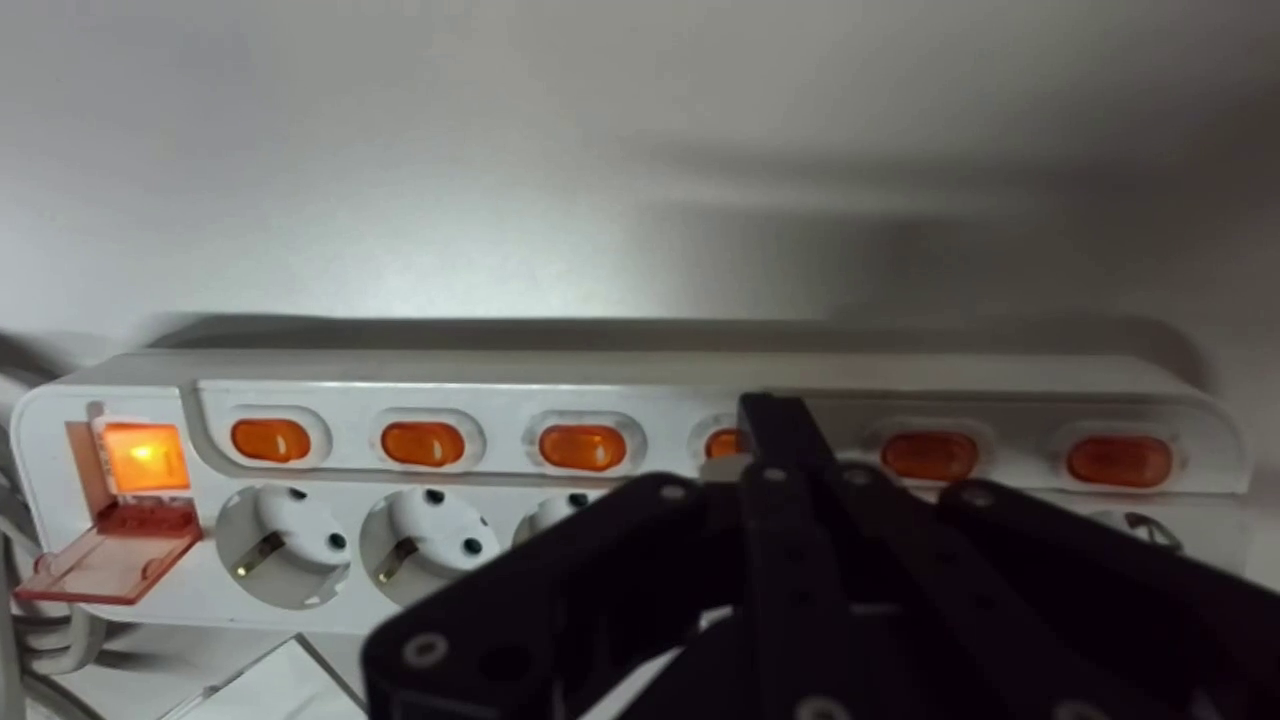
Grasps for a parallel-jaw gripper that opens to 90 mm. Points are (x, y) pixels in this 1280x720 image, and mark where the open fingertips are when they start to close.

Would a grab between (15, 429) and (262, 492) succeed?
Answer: No

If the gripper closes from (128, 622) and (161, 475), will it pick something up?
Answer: Yes

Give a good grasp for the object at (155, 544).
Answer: [[15, 519], [254, 582]]

